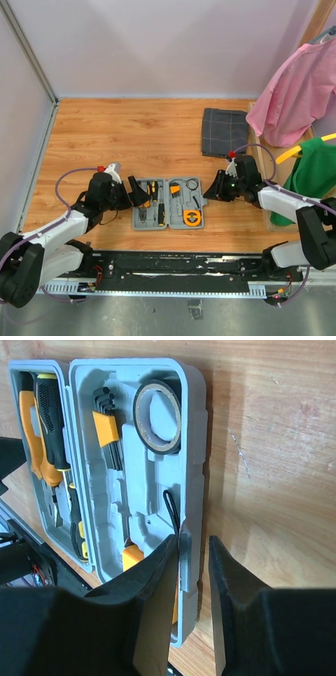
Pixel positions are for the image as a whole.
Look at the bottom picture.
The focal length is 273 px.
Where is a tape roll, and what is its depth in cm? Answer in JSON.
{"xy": [157, 409], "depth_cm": 16.3}
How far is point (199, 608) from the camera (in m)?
0.217
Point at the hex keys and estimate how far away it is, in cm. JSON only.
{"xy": [106, 427], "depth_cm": 19.9}
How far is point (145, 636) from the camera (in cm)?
6.6
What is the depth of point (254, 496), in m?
0.152
